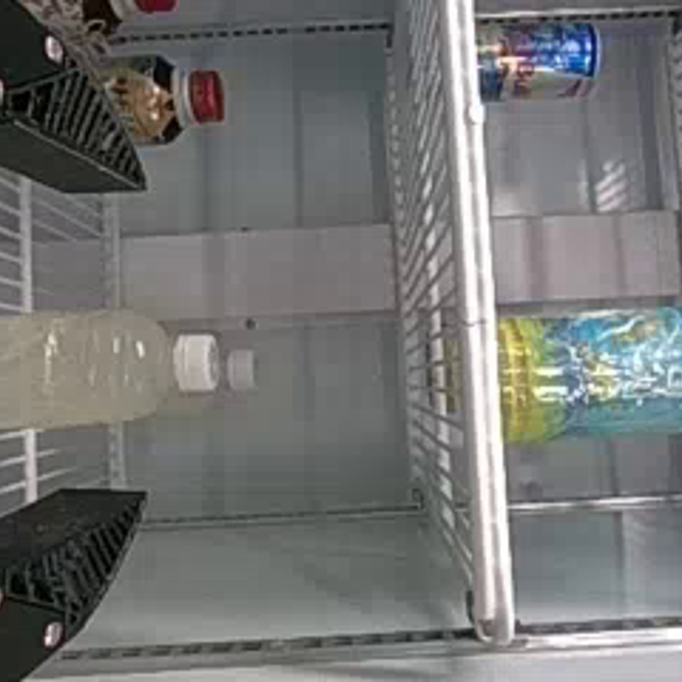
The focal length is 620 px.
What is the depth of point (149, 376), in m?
0.315
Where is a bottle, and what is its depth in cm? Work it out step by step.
Pixel: (41, 370)
Opposite edges: (51, 313), (56, 426)
Apparent size = √((56 - 51)² + (426 - 313)²) = 113 px
Actual size ≈ 5.8 cm
Distance = focal length × actual size / apparent size = 620 × 5.8 / 113 = 31.8 cm
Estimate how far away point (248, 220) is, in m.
0.620
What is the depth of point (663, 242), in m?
0.597
